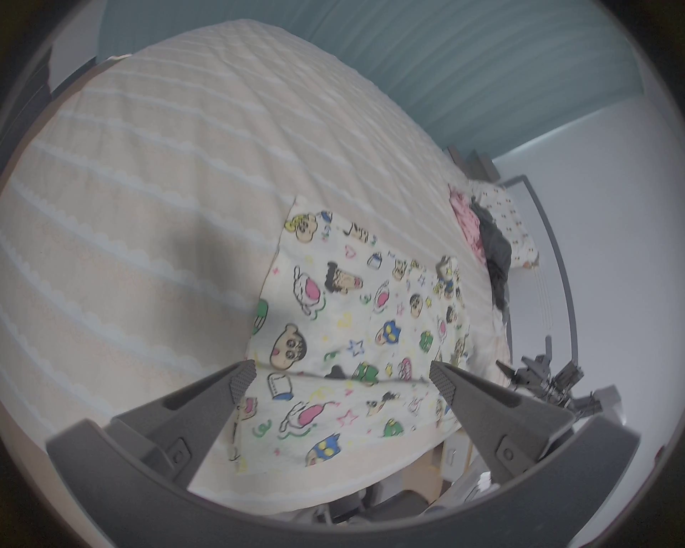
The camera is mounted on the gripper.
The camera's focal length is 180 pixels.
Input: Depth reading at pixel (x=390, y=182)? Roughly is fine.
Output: Approx. 421 mm.
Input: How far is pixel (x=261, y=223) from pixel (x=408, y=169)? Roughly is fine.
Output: Approx. 511 mm.
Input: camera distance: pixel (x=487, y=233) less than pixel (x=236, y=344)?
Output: Nope.
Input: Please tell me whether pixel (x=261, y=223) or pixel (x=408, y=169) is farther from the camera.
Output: Pixel (x=408, y=169).
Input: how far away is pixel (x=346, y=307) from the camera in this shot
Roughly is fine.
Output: Approx. 252 mm.
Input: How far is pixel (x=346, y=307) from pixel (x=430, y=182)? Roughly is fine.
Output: Approx. 625 mm.
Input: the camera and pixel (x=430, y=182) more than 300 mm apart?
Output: Yep.
